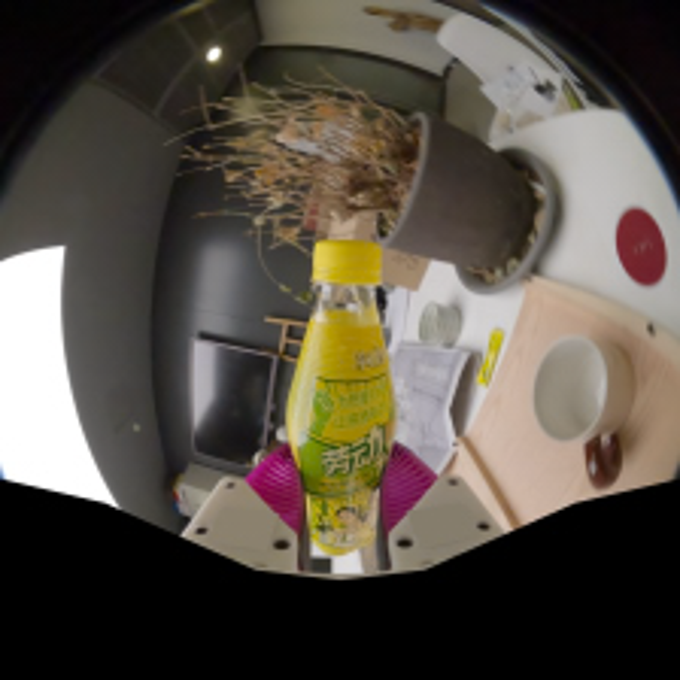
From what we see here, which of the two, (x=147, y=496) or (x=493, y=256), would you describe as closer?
(x=493, y=256)

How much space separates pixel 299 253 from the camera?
89.98 inches

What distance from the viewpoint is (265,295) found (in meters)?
2.376

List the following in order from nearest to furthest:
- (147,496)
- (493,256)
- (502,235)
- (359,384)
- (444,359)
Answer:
(359,384), (502,235), (493,256), (444,359), (147,496)

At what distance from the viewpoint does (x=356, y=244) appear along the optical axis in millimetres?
101

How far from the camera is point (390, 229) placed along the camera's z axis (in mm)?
395

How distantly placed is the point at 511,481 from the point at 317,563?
1.376 m

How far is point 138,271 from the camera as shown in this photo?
1.900 m

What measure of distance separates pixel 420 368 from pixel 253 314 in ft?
6.947

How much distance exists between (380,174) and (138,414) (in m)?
3.189

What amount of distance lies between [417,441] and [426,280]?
405mm

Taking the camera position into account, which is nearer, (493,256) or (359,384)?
(359,384)

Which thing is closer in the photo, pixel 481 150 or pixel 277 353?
pixel 481 150

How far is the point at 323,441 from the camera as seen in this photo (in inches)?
4.25

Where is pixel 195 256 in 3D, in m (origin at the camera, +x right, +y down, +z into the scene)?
(-1.403, -0.802, 2.214)

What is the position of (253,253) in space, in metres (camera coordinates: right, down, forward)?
(-0.796, -0.785, 2.258)

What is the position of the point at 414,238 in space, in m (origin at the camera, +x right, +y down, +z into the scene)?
(0.093, -0.127, 0.309)

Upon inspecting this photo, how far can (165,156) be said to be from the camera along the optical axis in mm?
1594

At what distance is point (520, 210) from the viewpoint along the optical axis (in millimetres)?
260

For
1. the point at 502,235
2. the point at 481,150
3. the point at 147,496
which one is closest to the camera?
the point at 481,150

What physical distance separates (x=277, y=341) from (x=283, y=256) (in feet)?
2.639

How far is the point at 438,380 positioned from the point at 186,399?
2.967m

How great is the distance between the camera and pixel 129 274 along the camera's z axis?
175.8cm
